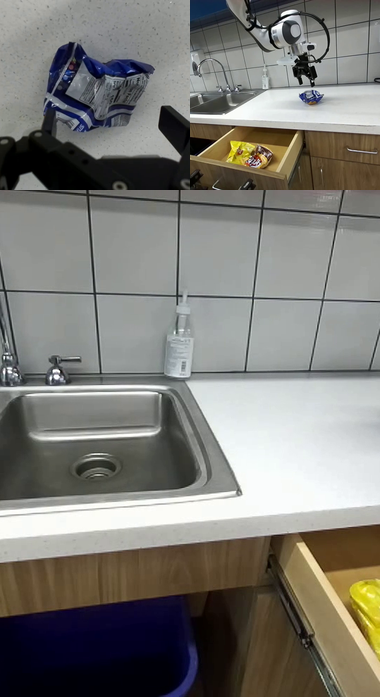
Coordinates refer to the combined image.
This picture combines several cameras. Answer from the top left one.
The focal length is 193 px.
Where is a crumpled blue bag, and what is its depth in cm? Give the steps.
Pixel: (99, 92)
Endpoints: (48, 78), (136, 104)
Size in pixels = sqrt((136 - 48)**2 + (104 - 78)**2) = 92 px
Actual size ~ 10.3 cm
Depth = focal length * actual size / size in pixels = 193 * 10.3 / 92 = 21.6 cm
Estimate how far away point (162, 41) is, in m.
0.232
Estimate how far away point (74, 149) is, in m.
0.094
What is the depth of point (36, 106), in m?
0.272
